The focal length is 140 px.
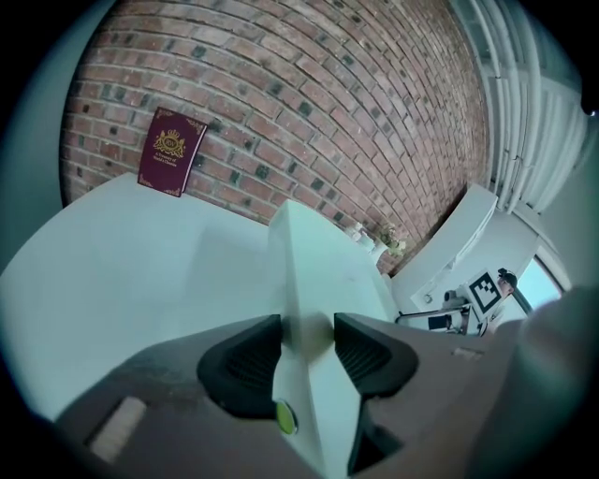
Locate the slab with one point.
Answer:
[323,272]

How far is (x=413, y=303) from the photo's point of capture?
908 mm

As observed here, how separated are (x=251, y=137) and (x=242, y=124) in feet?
0.146

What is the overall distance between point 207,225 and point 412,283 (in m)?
1.371

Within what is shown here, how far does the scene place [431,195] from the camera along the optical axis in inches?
28.07

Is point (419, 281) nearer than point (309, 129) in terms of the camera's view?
No

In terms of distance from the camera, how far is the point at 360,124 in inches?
15.09

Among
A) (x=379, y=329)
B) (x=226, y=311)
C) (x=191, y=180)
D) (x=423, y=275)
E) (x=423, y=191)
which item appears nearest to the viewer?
(x=379, y=329)

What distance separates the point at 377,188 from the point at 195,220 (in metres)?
0.697

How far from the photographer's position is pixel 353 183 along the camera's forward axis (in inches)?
20.75

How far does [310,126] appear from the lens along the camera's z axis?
0.360 m

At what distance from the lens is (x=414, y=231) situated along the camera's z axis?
891 mm

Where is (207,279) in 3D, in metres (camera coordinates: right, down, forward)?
(-0.185, 0.071, 0.237)

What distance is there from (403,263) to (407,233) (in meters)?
0.432

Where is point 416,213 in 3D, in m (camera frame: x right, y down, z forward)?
(0.746, -0.188, 0.773)

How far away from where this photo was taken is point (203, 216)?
13.76 inches

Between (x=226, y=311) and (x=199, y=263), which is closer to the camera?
(x=226, y=311)

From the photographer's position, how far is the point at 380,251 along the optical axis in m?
0.671
